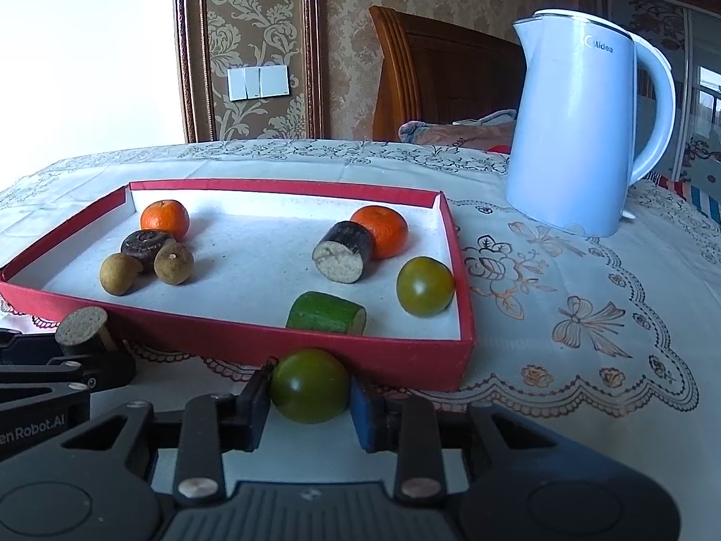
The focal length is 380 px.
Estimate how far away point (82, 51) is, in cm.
69.6
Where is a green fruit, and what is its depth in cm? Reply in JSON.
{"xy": [311, 383], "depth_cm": 13.1}
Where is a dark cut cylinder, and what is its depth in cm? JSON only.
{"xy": [342, 254], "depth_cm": 23.3}
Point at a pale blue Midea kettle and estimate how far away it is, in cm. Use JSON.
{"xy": [574, 164], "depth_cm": 29.6}
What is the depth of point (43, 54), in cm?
65.6
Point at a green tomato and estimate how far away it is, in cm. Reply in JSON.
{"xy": [424, 279], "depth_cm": 20.5}
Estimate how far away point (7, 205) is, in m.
0.481
